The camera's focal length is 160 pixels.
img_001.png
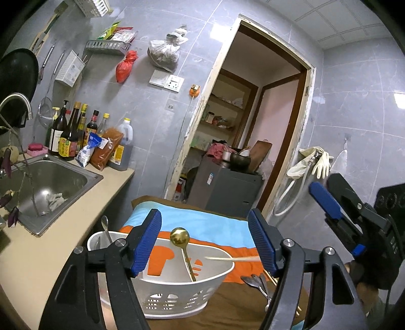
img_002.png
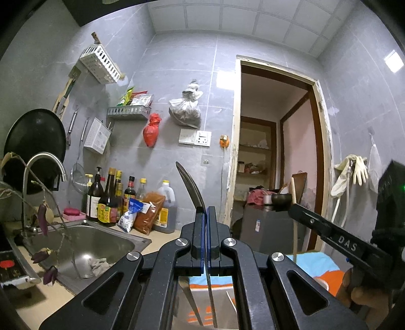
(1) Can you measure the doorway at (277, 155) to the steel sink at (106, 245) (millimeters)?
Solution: 2207
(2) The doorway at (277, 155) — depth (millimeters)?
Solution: 2061
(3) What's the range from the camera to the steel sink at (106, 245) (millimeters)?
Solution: 501
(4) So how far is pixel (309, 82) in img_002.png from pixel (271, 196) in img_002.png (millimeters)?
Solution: 1156
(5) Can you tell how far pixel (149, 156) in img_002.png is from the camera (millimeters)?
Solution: 835
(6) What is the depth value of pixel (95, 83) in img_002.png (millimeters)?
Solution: 576
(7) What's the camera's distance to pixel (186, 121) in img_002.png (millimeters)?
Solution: 804
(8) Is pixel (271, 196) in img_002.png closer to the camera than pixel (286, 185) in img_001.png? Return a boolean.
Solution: false
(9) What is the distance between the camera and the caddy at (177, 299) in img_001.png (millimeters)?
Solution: 145
